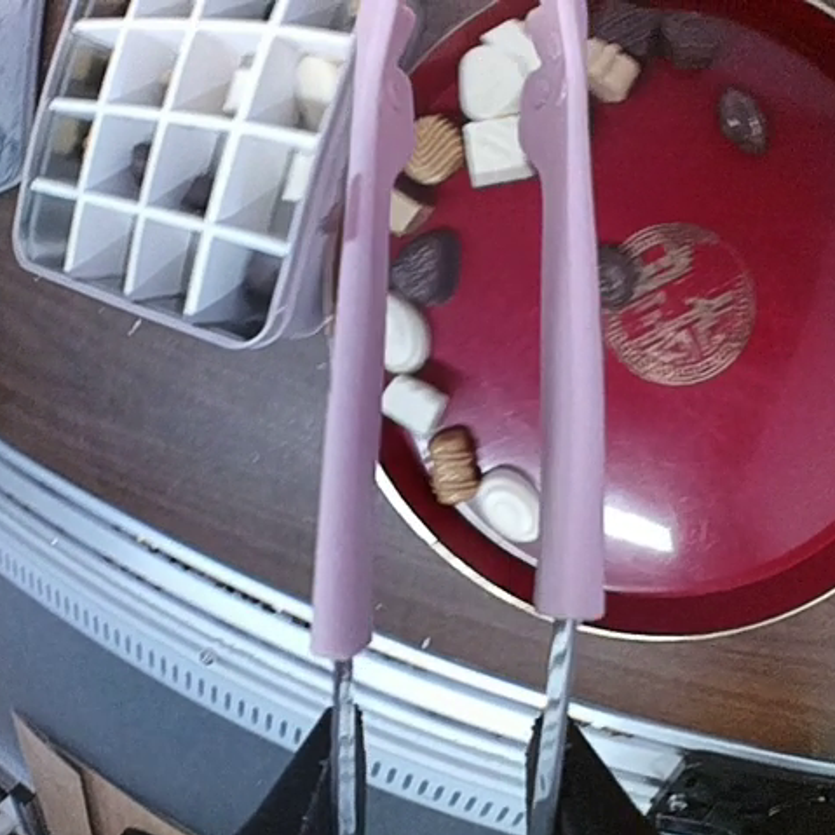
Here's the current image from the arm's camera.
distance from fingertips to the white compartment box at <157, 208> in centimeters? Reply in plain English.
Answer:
Distance is 25 cm.
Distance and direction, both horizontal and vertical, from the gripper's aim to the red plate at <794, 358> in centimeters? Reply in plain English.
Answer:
Correction is 16 cm right and 2 cm up.
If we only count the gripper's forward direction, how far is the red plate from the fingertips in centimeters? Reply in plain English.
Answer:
Close to 16 cm.
